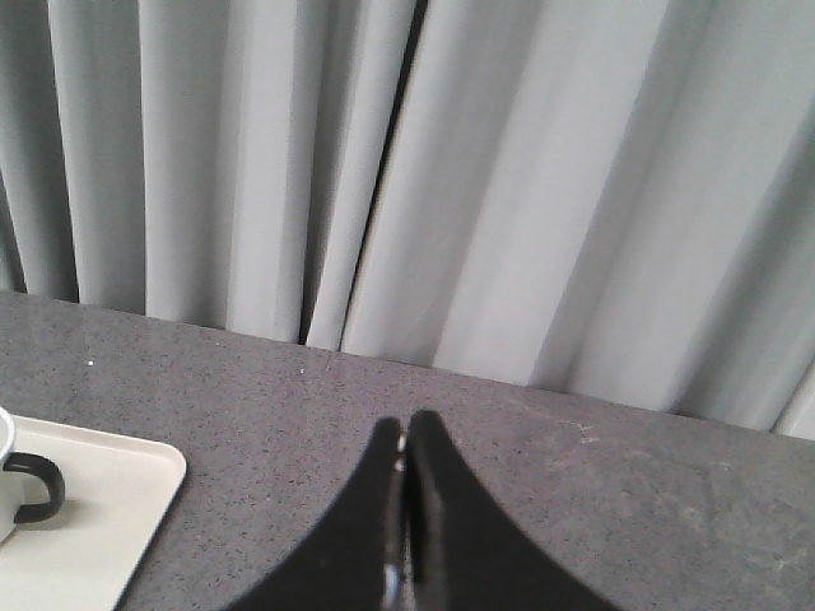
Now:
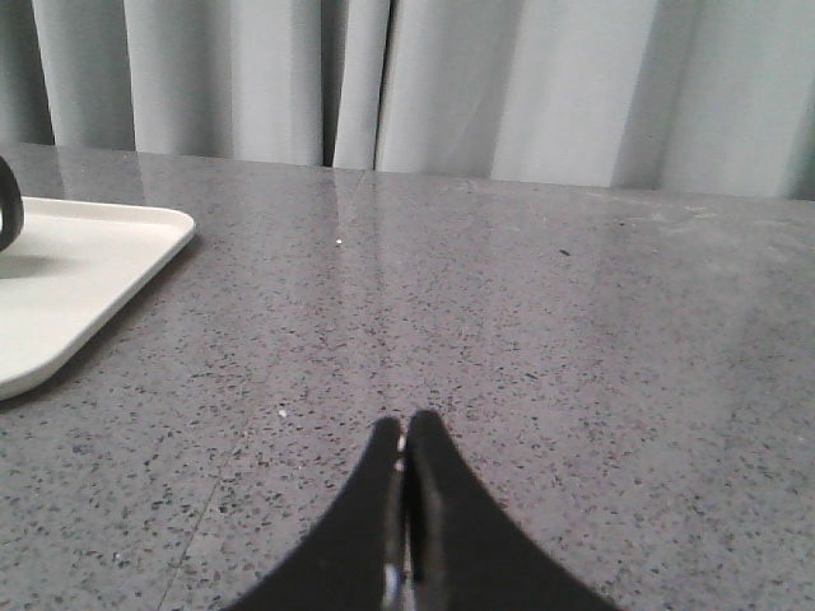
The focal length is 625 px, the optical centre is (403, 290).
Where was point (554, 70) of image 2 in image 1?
[493, 292]
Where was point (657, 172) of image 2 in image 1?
[572, 366]
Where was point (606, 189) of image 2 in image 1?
[523, 388]
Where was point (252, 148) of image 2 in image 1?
[243, 319]
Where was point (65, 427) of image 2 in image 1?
out of view
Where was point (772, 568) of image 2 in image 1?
out of view
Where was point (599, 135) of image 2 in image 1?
[523, 347]
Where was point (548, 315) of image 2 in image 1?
hidden
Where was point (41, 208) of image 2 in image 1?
[70, 433]
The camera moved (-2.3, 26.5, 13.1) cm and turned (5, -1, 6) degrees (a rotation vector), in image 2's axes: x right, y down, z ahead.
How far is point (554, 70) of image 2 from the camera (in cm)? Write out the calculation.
In image 1: (493, 292)
Lens distortion: small
Without the rotation = (493, 292) rotated by (-5, 1, -6) degrees = (507, 337)
Shift in y = 337 - 70 = 267 px
Pixels from centre = 337 - 290 = 47 px
Depth = (focal length * move down - pixels from centre * move ahead) / shift = (625 * 26.5 - 47 * 13.1) / 267 = (16562.5 - 615.7) / 267 = 15946.8 / 267 = 59.7 cm
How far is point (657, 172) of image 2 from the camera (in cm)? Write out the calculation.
In image 1: (572, 366)
Lens distortion: small
Without the rotation = (572, 366) rotated by (-5, 1, -6) degrees = (596, 403)
Shift in y = 403 - 172 = 231 px
Pixels from centre = 403 - 290 = 113 px
Depth = (focal length * move down - pixels from centre * move ahead) / shift = (625 * 26.5 - 113 * 13.1) / 231 = (16562.5 - 1480.3) / 231 = 15082.2 / 231 = 65.3 cm
